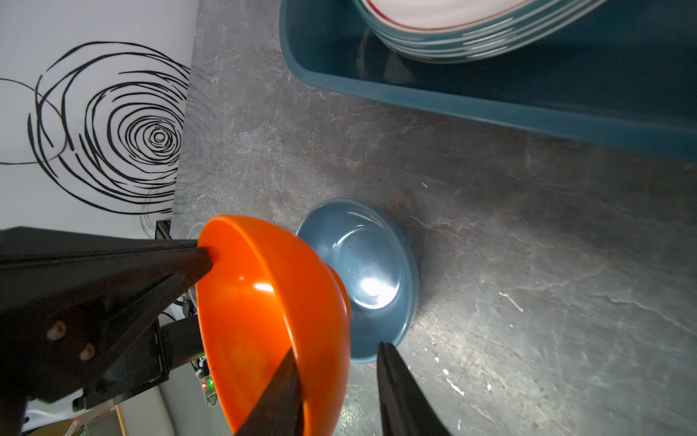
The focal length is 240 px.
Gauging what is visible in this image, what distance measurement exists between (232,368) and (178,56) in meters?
0.571

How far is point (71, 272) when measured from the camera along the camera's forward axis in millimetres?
102

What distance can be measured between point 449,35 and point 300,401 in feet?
0.561

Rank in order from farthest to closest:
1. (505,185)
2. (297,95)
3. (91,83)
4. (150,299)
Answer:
(91,83)
(297,95)
(505,185)
(150,299)

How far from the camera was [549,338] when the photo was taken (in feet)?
0.475

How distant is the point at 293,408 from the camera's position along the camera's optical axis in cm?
6.8

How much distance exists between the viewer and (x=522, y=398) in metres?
0.153

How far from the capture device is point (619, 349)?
0.128 metres

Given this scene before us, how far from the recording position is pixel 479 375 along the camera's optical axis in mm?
168

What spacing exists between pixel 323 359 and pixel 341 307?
0.020m

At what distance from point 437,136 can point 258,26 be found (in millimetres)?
287

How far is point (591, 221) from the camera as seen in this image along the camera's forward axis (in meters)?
0.133

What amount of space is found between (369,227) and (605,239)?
14.4 cm

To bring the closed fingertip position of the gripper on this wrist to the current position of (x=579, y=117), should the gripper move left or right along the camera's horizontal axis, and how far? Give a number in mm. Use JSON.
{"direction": "right", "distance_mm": 82}

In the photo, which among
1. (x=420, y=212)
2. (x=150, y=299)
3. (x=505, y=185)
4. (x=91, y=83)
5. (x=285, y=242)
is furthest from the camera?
(x=91, y=83)

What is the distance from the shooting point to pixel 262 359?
15.4cm

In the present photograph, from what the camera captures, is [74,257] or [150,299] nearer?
[74,257]

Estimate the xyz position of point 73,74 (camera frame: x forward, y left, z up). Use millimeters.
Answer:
(406, 444, 221)

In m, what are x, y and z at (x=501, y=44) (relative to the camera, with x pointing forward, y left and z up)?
(0.126, -0.083, 0.083)

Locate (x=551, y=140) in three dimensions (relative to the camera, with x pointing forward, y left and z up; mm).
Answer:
(142, -123, 42)

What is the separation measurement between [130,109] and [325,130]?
1.513 ft

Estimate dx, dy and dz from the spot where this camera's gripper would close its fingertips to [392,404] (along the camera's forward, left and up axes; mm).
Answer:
(-24, -16, 0)

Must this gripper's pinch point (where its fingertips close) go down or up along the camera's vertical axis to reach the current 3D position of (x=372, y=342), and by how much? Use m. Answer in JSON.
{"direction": "down", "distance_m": 0.038}

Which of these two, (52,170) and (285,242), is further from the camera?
(52,170)

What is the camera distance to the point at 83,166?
0.456m

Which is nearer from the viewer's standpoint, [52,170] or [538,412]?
[538,412]

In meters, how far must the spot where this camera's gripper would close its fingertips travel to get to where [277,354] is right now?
0.076
